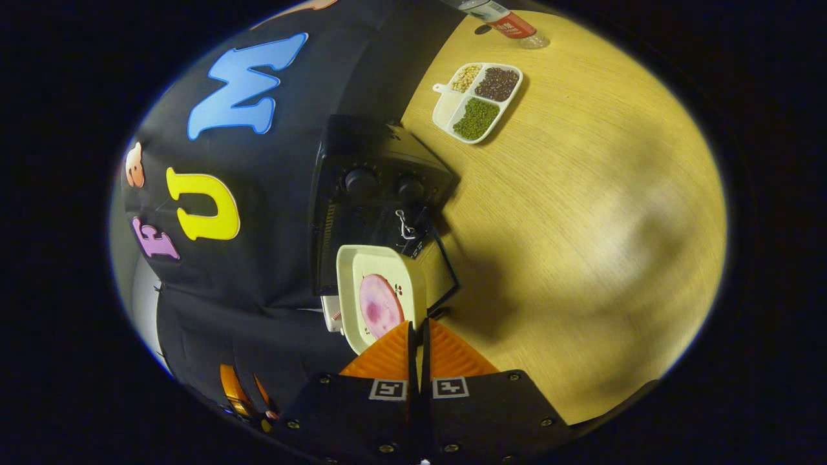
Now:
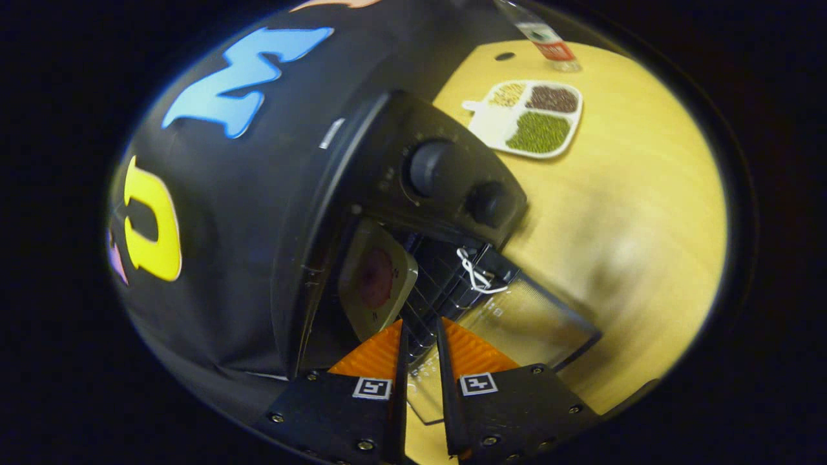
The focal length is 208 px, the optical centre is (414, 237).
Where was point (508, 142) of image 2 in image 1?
[454, 126]
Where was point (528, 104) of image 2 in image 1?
[477, 89]
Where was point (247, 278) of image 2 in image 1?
[291, 224]
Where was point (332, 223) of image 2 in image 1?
[318, 206]
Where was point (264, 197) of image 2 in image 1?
[297, 169]
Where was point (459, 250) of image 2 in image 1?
[398, 210]
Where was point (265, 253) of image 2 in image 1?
[303, 206]
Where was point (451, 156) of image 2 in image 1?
[362, 173]
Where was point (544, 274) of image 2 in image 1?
[460, 231]
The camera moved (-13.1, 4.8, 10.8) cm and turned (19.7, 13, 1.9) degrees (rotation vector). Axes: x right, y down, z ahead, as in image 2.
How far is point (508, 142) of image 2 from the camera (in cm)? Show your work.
Same point in image 1: (454, 126)
Lens distortion: too large to triangulate
Estimated depth: about 21.7 cm
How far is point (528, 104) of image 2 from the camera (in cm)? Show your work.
Same point in image 1: (477, 89)
Lens distortion: too large to triangulate
Estimated depth: about 19.3 cm
